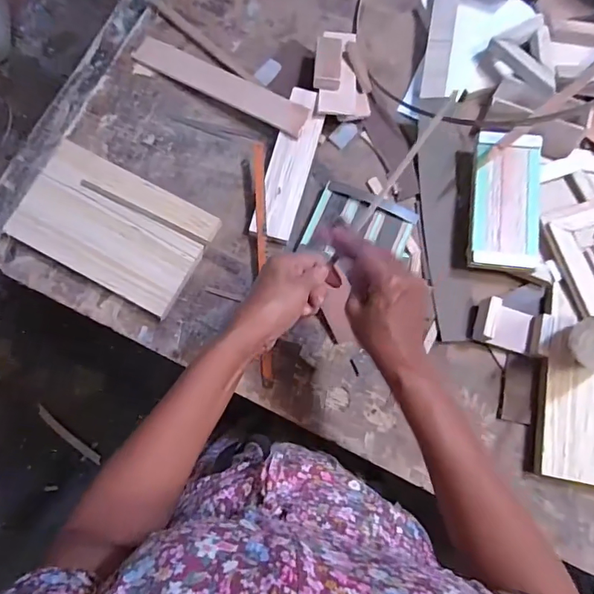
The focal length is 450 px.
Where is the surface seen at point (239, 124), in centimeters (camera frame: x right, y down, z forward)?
(-8.1, -23.2, 62.5)

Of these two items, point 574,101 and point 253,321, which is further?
point 574,101

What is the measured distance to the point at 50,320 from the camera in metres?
1.31

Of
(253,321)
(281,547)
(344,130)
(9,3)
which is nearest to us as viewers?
(281,547)

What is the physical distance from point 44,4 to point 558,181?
66.51 inches

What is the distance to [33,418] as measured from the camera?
132.5 cm

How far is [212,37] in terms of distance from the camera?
25.77 inches

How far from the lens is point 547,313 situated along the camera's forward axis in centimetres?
56.7

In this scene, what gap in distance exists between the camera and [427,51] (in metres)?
0.64

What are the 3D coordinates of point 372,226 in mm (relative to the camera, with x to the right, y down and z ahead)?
(92, -85, 580)

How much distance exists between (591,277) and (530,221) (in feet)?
0.32

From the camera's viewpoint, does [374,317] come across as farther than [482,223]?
No

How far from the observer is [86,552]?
310 millimetres

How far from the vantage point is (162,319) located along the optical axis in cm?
54.5

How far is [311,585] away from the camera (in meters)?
0.22

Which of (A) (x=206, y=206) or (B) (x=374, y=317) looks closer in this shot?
(B) (x=374, y=317)

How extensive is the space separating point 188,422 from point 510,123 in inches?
20.59

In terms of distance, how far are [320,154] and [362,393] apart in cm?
32.1

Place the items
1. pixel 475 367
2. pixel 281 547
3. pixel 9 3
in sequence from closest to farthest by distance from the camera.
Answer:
pixel 281 547, pixel 475 367, pixel 9 3

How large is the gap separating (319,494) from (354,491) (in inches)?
1.38

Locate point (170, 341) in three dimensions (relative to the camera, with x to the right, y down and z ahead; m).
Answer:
(-0.156, 0.056, 0.544)

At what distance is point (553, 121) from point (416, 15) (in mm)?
252

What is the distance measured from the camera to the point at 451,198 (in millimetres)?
612
